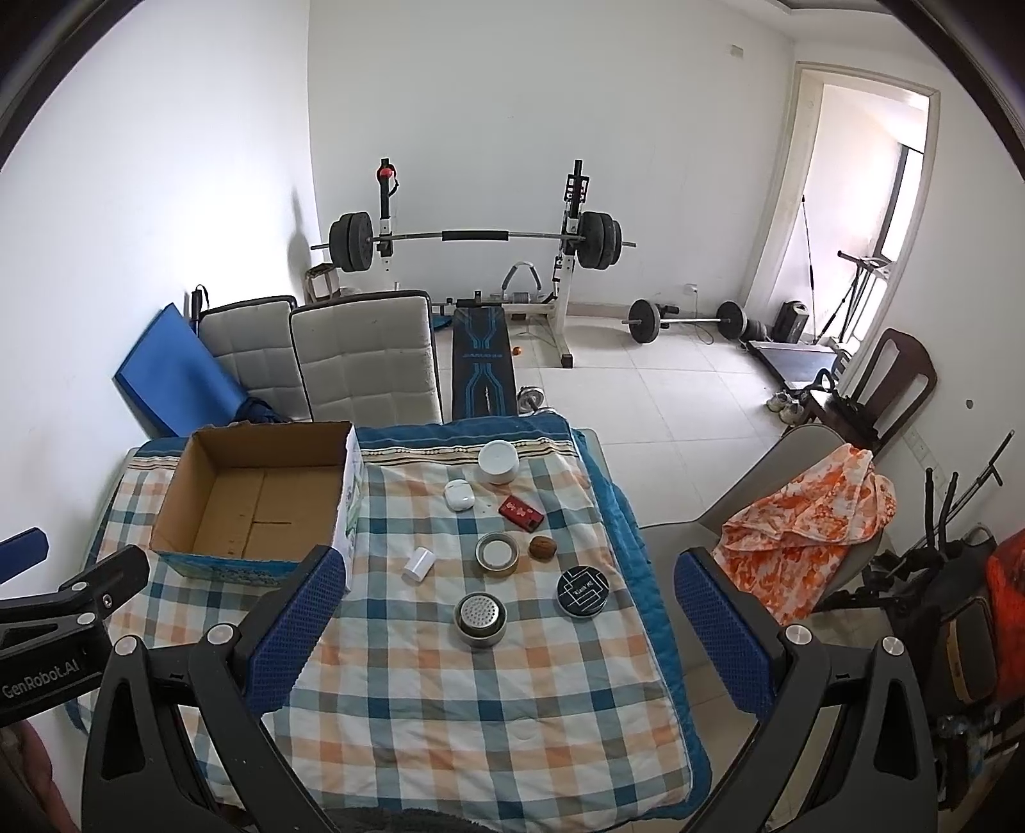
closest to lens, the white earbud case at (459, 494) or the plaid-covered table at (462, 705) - The plaid-covered table.
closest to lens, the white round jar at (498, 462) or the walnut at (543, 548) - The walnut.
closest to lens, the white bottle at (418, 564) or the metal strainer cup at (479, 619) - The metal strainer cup.
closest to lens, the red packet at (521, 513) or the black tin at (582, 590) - The black tin.
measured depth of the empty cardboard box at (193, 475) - 55 centimetres.
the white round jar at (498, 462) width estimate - 7 centimetres.
